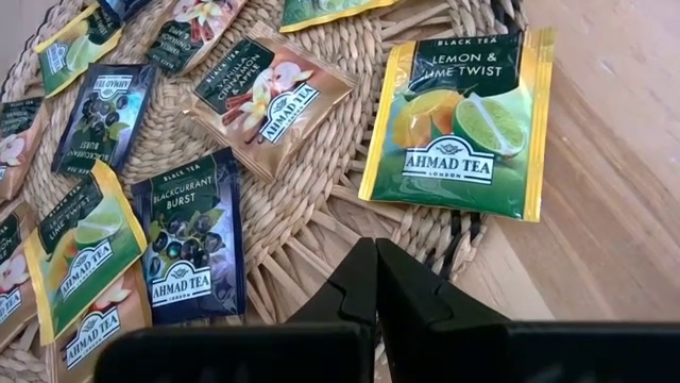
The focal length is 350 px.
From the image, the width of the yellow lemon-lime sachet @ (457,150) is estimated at 0.063 m.
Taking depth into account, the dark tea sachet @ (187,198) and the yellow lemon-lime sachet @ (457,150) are 0.124 m apart.
